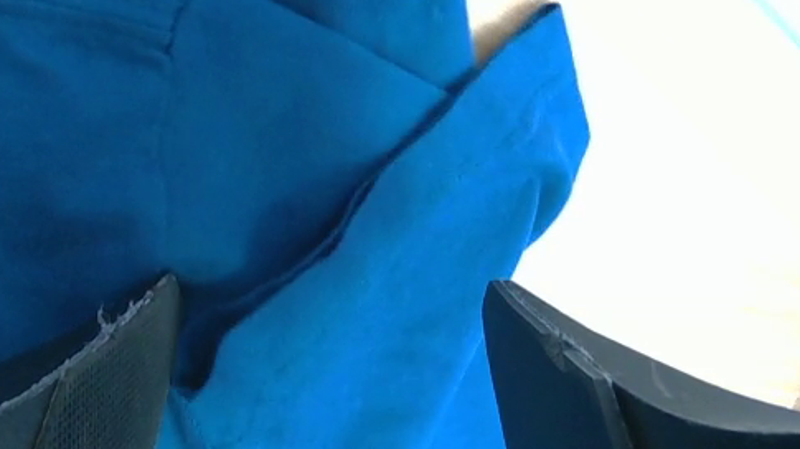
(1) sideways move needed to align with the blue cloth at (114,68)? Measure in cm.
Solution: 4.2 cm to the left
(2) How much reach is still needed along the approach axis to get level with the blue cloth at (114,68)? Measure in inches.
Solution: 0.7 in
